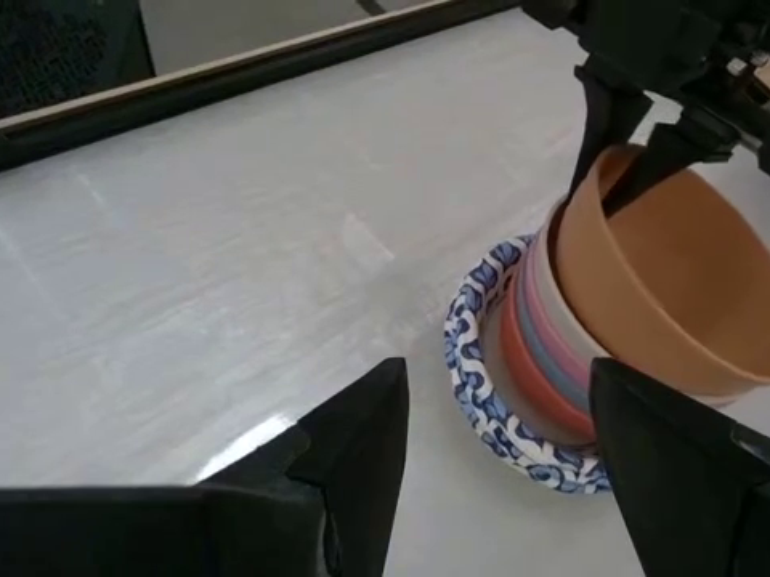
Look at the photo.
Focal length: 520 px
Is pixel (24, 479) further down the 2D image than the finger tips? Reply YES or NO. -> YES.
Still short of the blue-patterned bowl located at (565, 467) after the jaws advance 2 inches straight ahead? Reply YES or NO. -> YES.
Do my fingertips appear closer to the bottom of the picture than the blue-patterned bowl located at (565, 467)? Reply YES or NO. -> NO.
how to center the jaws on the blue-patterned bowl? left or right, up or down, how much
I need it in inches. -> 1.7 inches right, then 4.2 inches down.
